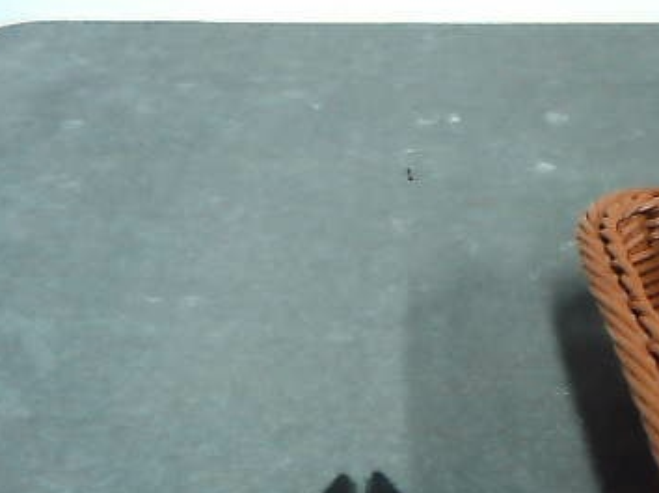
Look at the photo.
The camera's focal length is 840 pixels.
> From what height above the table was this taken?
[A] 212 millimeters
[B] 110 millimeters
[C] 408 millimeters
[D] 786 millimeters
A
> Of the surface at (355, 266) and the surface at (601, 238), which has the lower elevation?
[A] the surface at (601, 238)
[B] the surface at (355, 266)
B
